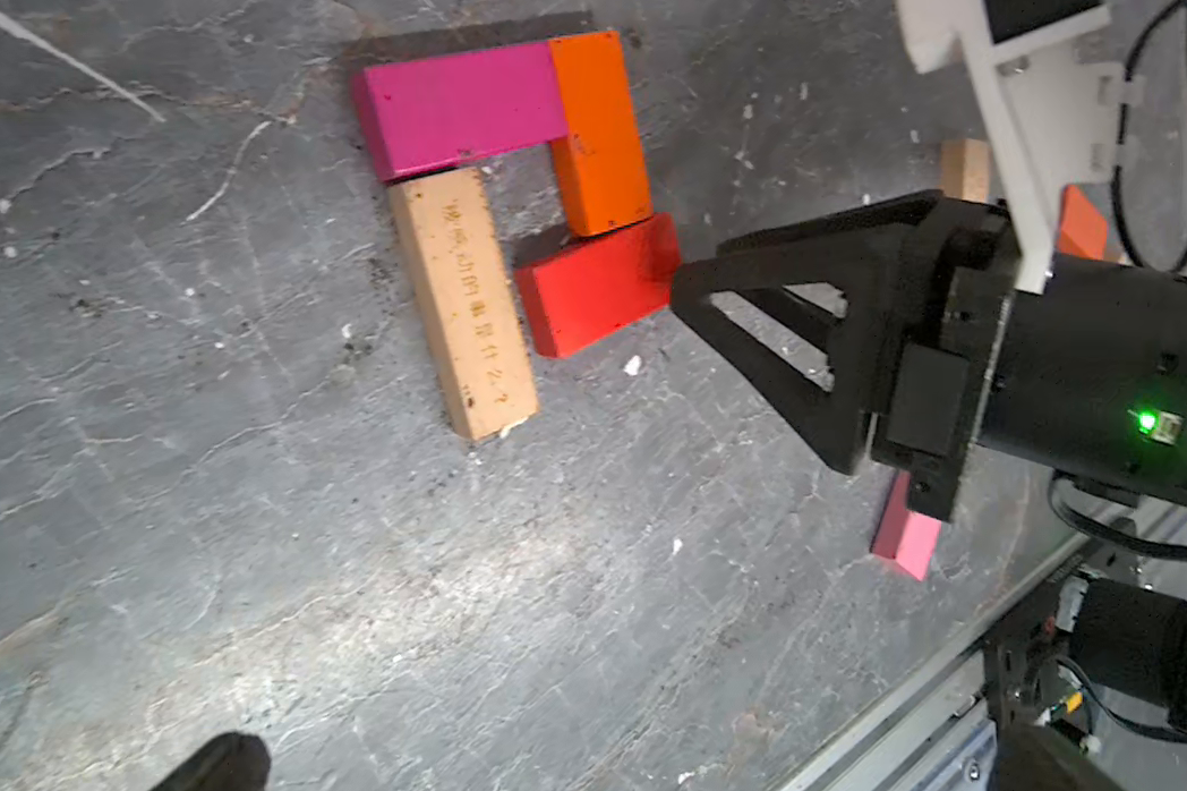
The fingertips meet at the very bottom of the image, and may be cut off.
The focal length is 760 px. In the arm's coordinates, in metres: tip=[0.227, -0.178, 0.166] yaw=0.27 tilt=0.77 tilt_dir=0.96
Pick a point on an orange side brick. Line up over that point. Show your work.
Orange side brick: pixel (601, 173)
Where the gripper would land: (310, 540)
Error right in the picture ≈ 0.089 m
Error up in the picture ≈ 0.106 m
Picture right, in the arm's axes = (cos(yaw), sin(yaw)) = (cos(0.27), sin(0.27)) = (0.964, 0.267)
Picture up, in the arm's axes = (-sin(yaw), cos(yaw)) = (-0.267, 0.964)
Move = error right × picture right + error up × picture up = 0.089 × (0.964, 0.267) + 0.106 × (-0.267, 0.964) = (0.057, 0.126) m
Goal = tip + move = (0.227, -0.178) + (0.057, 0.126) = (0.284, -0.052) m
Distance to move = √(0.057² + 0.126²) = 0.138 m
Already lined up (within 0.02 m)? 0.138 ≥ 0.02, so no
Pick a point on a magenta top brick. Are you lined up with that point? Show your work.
Magenta top brick: pixel (458, 108)
Where the gripper would land: (310, 540)
Error right in the picture ≈ 0.037 m
Error up in the picture ≈ 0.117 m
Picture right, in the arm's axes = (cos(yaw), sin(yaw)) = (cos(0.27), sin(0.27)) = (0.964, 0.267)
Picture up, in the arm's axes = (-sin(yaw), cos(yaw)) = (-0.267, 0.964)
Move = error right × picture right + error up × picture up = 0.037 × (0.964, 0.267) + 0.117 × (-0.267, 0.964) = (0.004, 0.123) m
Goal = tip + move = (0.227, -0.178) + (0.004, 0.123) = (0.231, -0.055) m
Distance to move = √(0.004² + 0.123²) = 0.123 m
Lined up (within 0.02 m)? 0.123 ≥ 0.02, so no
